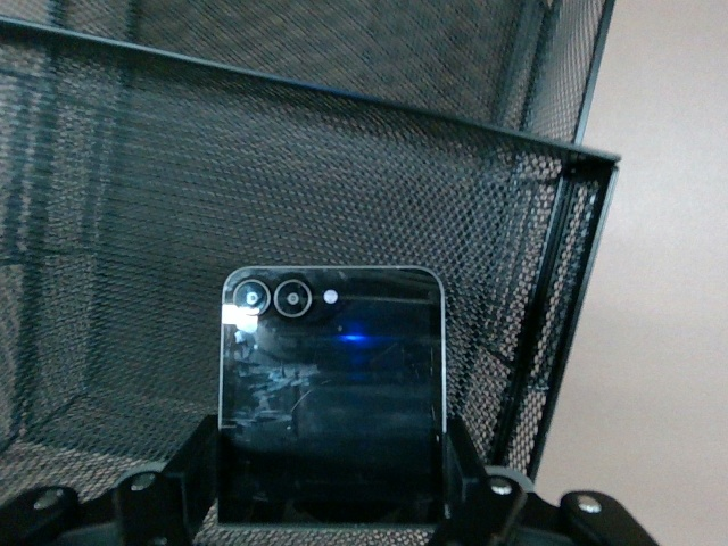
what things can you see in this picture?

a shiny black phone held by a gripper, black wire mesh baskets and a plain pale surface.

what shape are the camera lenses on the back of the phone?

round

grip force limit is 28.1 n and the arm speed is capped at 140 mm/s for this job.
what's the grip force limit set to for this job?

the grip force limit is 28.1 n.

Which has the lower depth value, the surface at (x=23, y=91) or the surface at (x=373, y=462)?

The surface at (x=373, y=462)

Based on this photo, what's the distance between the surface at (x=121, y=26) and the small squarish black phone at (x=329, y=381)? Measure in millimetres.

260 mm

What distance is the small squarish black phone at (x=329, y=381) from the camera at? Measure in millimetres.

143 mm

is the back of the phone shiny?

yes, it's glossy

